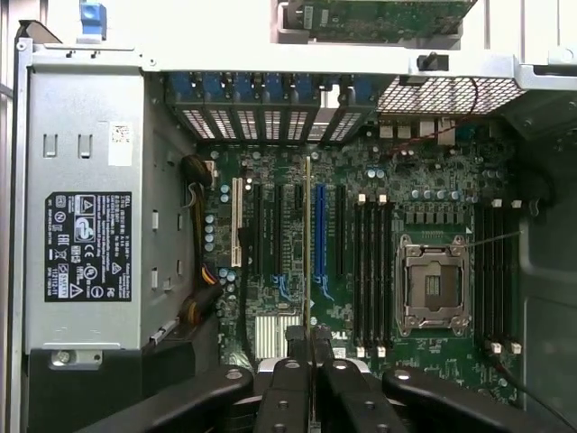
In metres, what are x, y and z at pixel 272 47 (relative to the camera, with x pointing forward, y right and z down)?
(0.206, -0.009, -0.101)

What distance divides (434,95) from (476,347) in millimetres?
254

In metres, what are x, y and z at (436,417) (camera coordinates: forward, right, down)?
(0.088, 0.037, 0.049)

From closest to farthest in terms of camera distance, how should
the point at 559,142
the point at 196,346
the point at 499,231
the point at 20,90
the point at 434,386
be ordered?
1. the point at 434,386
2. the point at 20,90
3. the point at 196,346
4. the point at 559,142
5. the point at 499,231

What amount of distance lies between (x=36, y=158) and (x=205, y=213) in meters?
0.164

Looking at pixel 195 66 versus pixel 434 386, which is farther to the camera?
pixel 195 66

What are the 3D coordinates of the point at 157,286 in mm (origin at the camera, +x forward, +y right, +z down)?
(233, -86, 43)

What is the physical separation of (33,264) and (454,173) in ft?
1.196

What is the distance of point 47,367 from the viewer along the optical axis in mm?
201

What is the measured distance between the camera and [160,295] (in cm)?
24.4

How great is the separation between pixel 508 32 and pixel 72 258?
0.474 meters

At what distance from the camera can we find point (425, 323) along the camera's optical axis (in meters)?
0.353

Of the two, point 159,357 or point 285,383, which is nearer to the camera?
point 285,383

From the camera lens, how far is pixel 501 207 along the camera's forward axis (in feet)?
1.181

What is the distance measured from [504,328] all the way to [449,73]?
0.275 m

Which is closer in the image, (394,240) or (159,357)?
(159,357)

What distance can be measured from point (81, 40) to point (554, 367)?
0.451m

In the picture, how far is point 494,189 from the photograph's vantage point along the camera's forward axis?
36.4 cm

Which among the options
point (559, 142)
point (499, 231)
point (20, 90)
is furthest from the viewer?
point (499, 231)

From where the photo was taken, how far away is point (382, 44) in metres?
0.364

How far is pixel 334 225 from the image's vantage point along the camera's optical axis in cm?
35.7

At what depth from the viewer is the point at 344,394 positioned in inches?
3.40

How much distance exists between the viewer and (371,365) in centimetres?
35.4
